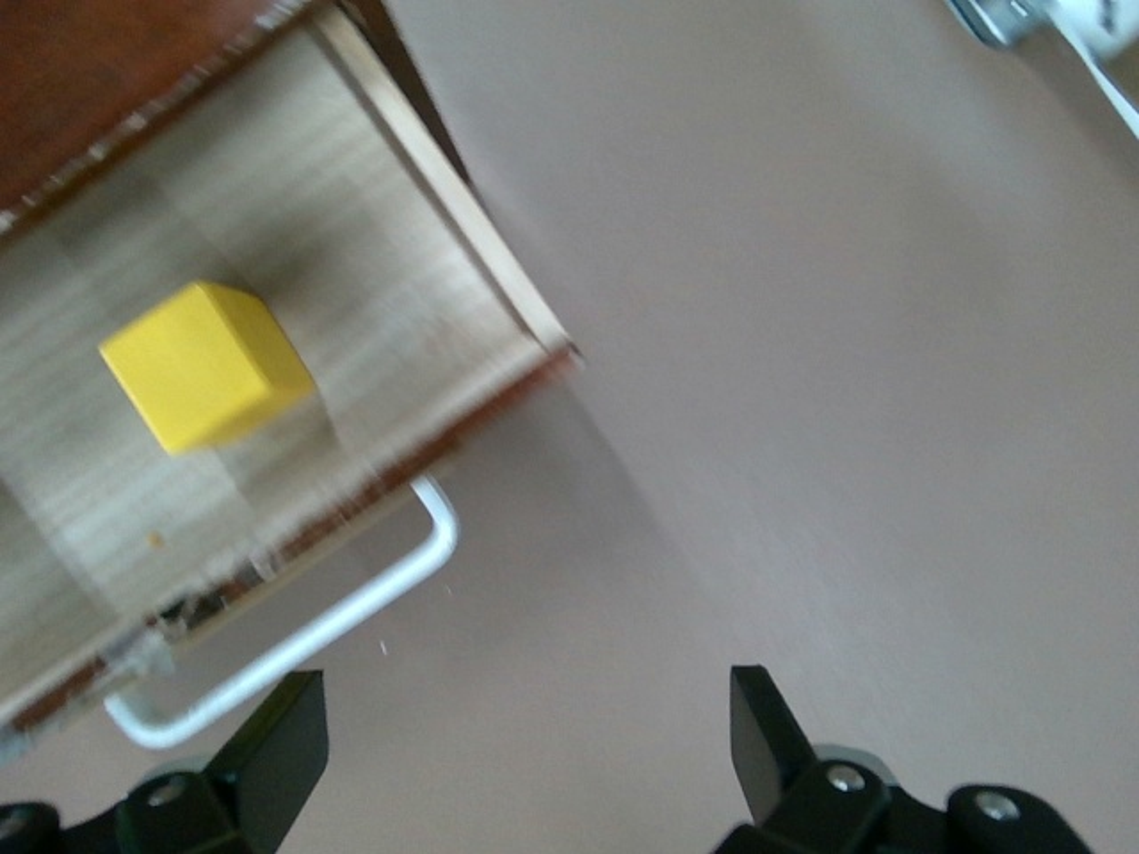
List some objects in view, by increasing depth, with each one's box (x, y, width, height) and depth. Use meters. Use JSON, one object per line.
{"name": "yellow cube", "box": [100, 281, 215, 173], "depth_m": 0.258}
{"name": "wooden drawer", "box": [0, 9, 573, 744], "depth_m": 0.303}

